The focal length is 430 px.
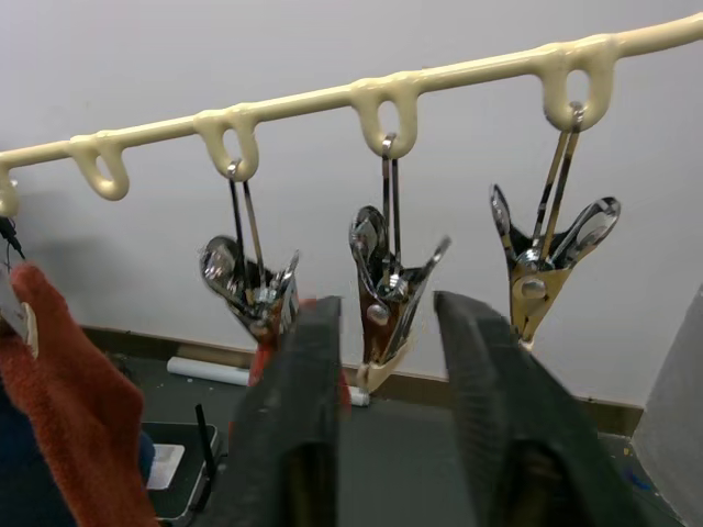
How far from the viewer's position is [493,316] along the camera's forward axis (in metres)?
0.085

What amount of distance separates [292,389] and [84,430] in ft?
0.504

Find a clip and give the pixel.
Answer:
(381, 275)

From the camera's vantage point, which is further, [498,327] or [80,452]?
[80,452]

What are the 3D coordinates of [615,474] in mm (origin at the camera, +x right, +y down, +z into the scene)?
(39, 31, 62)

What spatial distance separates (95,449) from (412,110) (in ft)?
0.618

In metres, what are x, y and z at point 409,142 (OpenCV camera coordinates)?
(0.022, -0.045, 0.164)

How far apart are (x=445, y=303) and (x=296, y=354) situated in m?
0.042

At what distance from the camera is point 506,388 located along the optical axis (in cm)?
6.8

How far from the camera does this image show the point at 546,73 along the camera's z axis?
0.128 m

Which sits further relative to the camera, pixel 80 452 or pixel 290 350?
pixel 80 452

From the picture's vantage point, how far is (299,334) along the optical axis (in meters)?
0.083

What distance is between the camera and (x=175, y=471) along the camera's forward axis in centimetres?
84.1

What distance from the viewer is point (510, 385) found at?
0.223ft

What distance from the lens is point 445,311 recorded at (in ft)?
0.330

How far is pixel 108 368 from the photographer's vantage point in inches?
7.58
